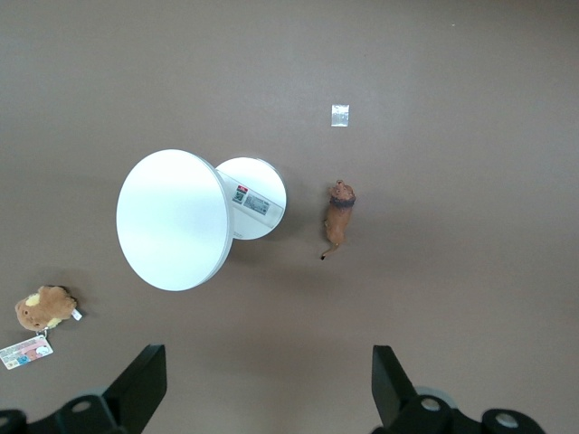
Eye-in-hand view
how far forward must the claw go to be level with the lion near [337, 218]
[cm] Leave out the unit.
31.4
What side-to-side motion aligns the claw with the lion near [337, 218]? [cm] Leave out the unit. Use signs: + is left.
-7.1
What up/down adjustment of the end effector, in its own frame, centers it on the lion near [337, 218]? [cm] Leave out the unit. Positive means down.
-3.8
